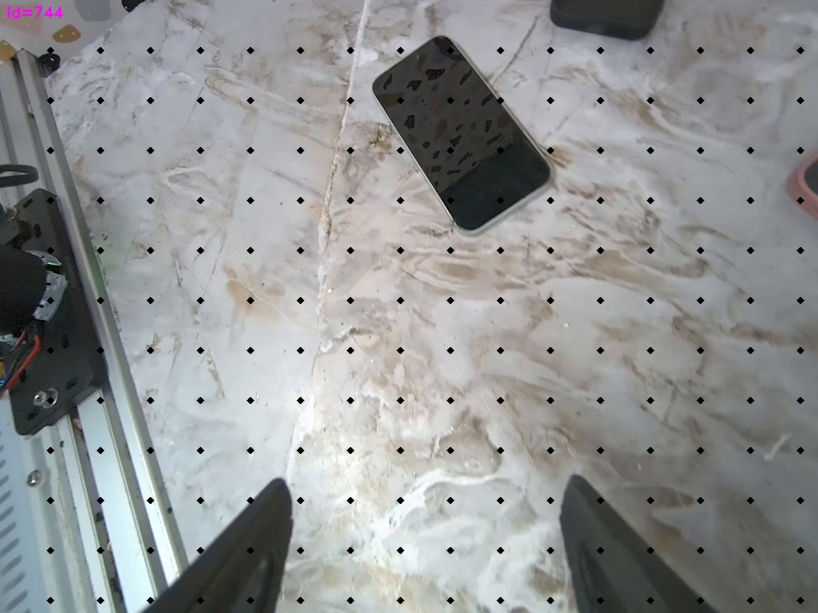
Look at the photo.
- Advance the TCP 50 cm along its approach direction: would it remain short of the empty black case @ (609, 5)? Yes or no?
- no
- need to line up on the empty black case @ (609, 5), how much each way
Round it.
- right 13 cm, up 14 cm
